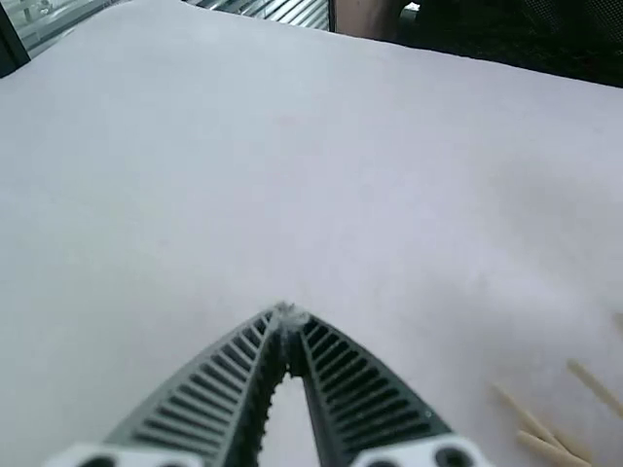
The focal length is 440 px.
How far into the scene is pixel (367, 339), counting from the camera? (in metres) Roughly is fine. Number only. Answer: 0.22
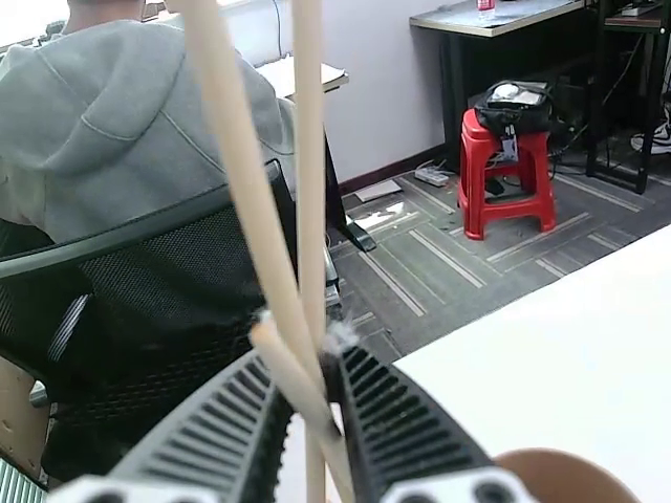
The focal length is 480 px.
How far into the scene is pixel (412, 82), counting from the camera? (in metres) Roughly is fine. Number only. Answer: 1.96
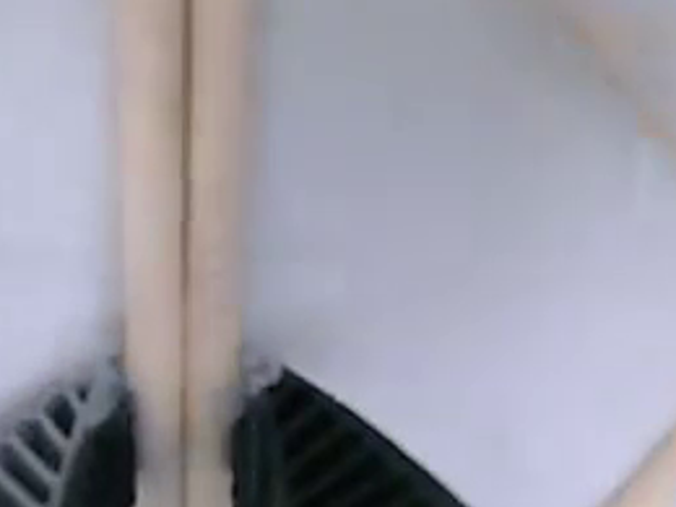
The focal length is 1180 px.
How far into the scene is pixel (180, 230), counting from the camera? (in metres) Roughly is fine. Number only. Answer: 0.12
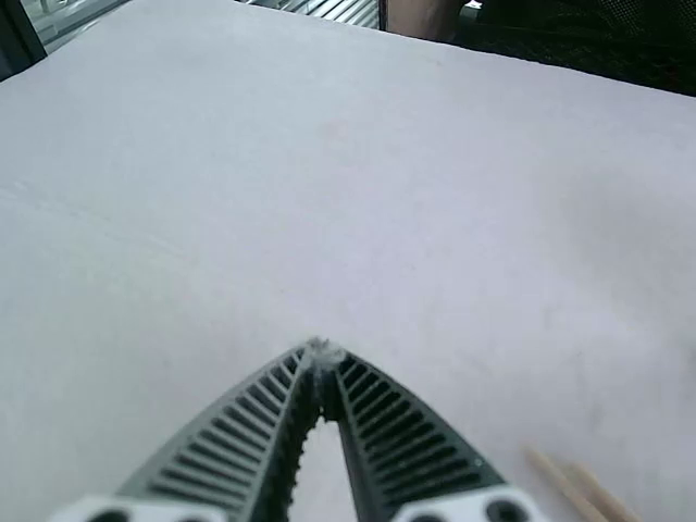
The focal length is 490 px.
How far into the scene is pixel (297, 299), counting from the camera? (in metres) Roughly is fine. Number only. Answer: 0.25
